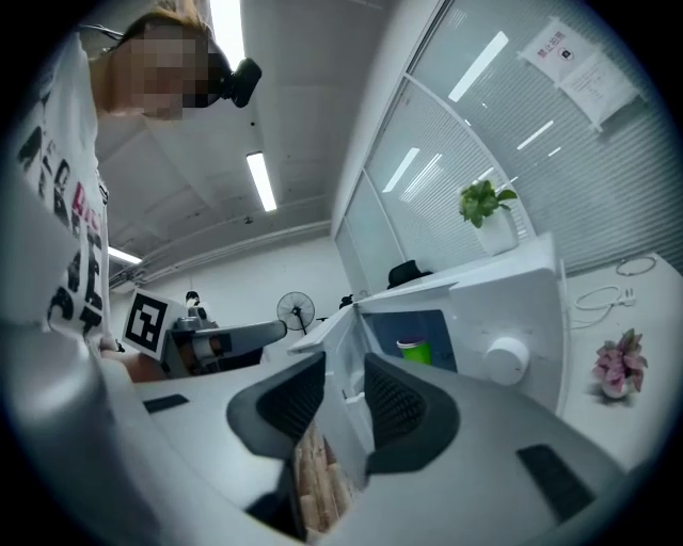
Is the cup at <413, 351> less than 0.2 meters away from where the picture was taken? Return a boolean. False
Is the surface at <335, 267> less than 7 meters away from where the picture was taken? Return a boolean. True
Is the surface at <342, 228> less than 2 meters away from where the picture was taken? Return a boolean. False
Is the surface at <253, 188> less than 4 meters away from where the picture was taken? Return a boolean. True
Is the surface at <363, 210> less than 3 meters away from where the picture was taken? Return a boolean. True
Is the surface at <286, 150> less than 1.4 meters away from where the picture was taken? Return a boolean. False
